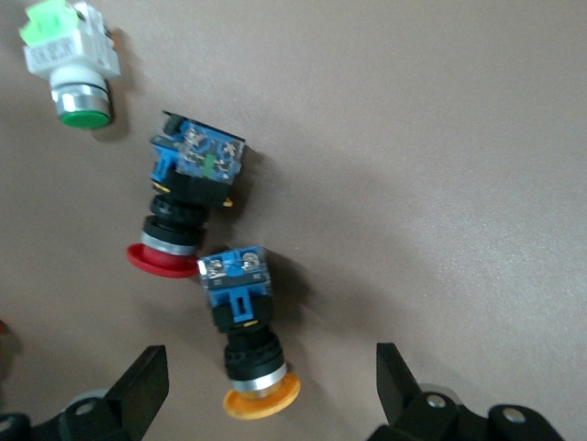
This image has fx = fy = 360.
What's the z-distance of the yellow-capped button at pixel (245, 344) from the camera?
~164 mm.
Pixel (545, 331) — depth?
~164 mm.
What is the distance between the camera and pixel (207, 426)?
~204 mm.
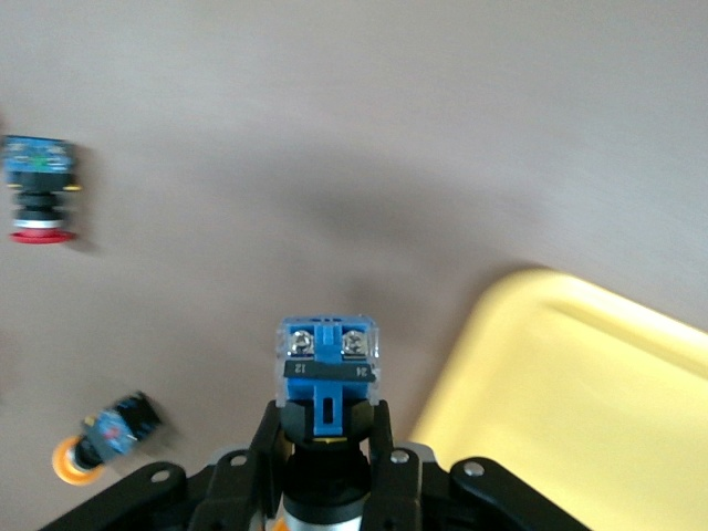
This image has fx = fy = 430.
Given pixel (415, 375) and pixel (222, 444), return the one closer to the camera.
Pixel (415, 375).
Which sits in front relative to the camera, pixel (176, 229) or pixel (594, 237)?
Pixel (594, 237).
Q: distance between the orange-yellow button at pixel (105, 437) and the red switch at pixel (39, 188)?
~192 mm.
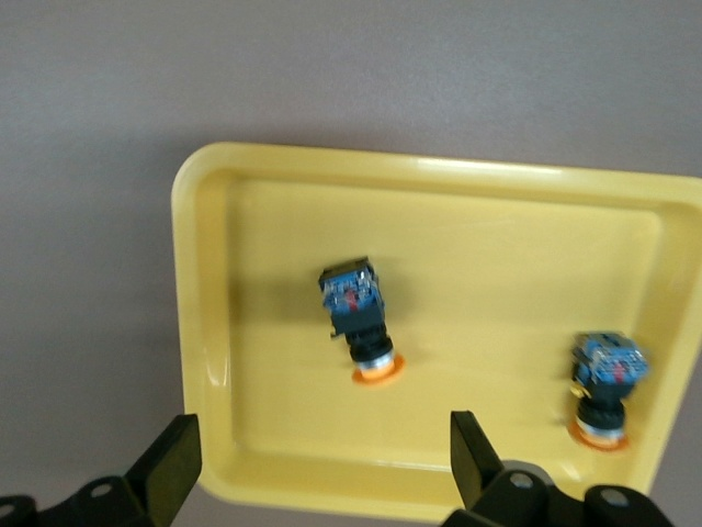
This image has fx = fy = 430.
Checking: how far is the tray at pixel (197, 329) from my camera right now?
~286 mm.
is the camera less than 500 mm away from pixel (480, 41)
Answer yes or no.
Yes.
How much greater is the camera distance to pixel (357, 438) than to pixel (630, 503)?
~244 mm.
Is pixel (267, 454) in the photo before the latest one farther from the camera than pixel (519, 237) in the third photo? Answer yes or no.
No.
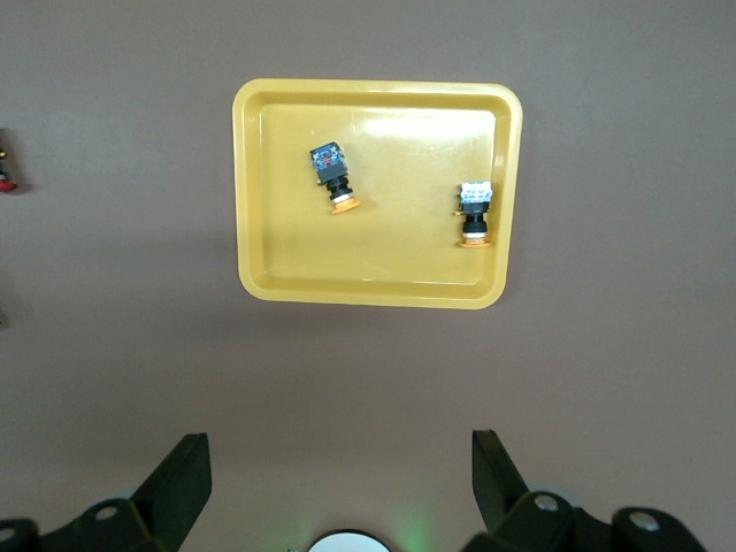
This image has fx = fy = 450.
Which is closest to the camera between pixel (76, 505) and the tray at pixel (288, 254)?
The tray at pixel (288, 254).
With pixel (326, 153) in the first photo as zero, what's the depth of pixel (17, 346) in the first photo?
~48 mm.
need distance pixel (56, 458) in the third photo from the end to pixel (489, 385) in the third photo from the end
~338 mm.
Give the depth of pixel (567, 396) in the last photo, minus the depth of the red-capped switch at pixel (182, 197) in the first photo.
439 mm.
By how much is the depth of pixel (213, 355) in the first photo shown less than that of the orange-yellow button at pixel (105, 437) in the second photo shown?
119 mm.
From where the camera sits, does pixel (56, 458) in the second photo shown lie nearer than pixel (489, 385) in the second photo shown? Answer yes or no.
No.
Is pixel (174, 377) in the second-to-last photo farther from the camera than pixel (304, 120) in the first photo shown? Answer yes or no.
Yes.
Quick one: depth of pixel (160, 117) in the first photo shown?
~205 mm.
